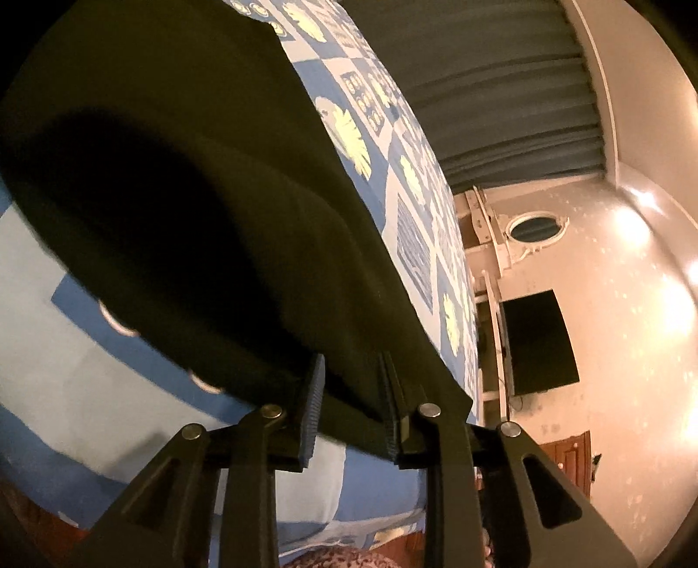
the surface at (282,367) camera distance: 11.6 centimeters
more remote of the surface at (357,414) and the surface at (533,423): the surface at (533,423)
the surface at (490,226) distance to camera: 228.2 centimeters
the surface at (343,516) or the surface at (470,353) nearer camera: the surface at (343,516)
